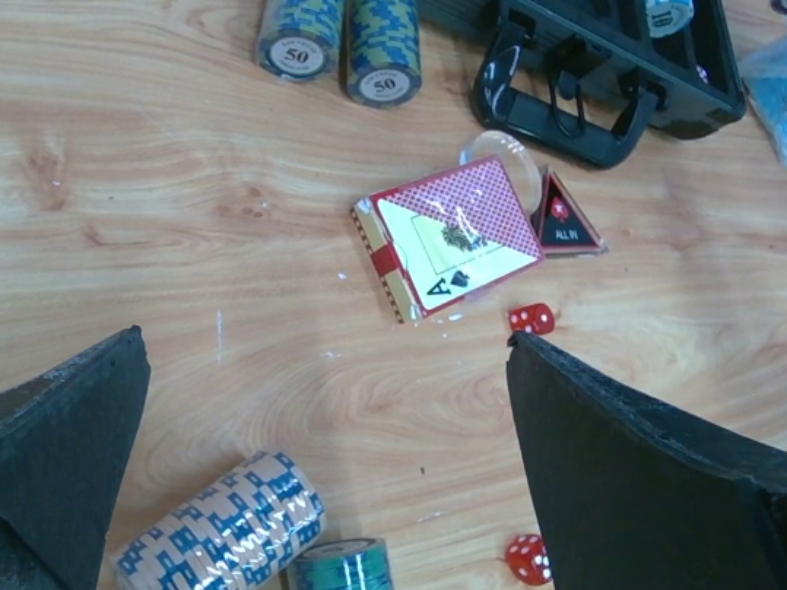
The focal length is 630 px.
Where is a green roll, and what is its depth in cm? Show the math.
Position in the image: (343, 577)
Edges: (288, 575), (392, 575)
Apparent size = 392 − 288 = 104 px
Physical size ≈ 3.9 cm
Depth = focal length × physical size ÷ apparent size = 630 × 3.9 ÷ 104 = 23.6 cm
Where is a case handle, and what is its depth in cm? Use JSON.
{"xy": [565, 117], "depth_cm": 40.4}
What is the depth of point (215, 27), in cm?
31.9
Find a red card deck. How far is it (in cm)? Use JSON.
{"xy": [450, 235], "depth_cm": 32.1}
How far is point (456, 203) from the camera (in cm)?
32.8
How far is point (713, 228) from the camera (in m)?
0.49
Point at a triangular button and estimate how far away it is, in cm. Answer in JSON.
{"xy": [565, 222], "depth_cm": 39.4}
